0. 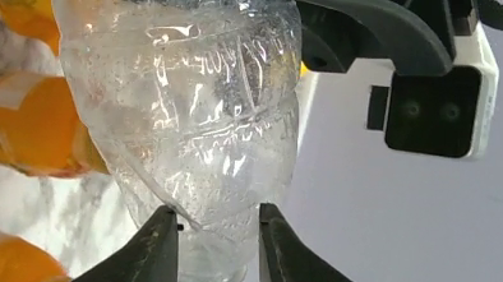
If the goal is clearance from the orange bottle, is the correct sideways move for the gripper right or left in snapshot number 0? right
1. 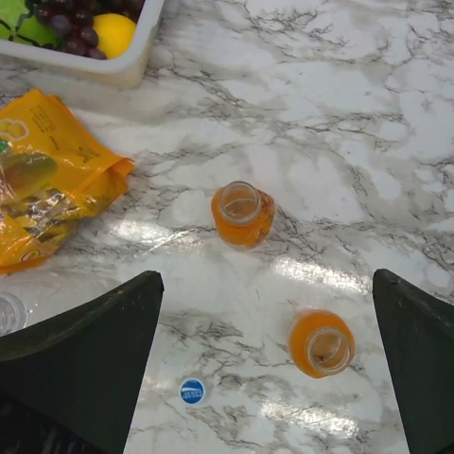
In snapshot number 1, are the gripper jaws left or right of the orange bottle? left
